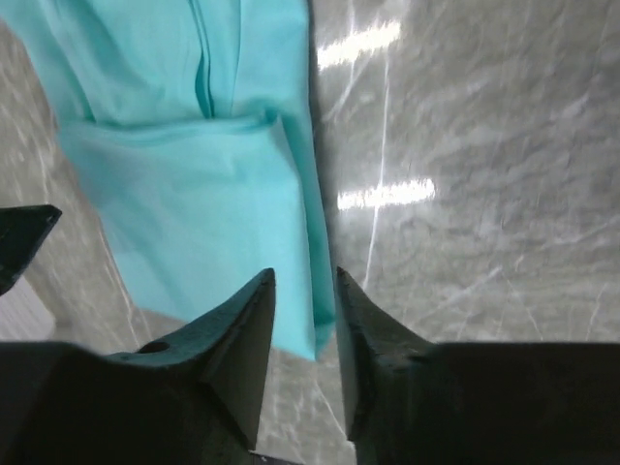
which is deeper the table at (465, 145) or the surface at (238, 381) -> The more distant is the table at (465, 145).
